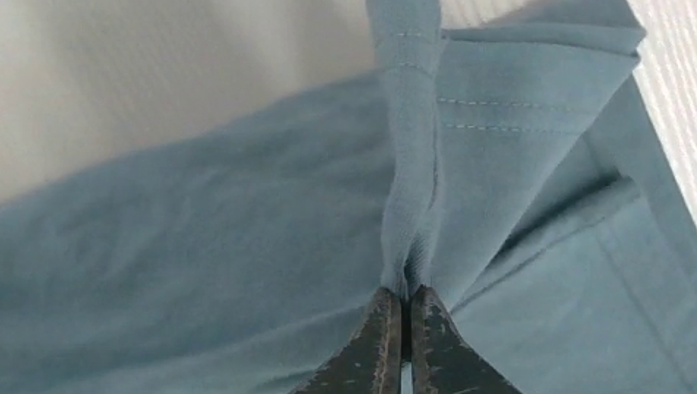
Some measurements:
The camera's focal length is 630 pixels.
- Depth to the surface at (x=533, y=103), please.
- approximately 0.219 metres
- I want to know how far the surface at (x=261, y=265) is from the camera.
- approximately 0.231 metres
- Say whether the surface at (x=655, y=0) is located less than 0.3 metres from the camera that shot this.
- yes
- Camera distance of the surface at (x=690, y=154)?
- approximately 0.230 metres
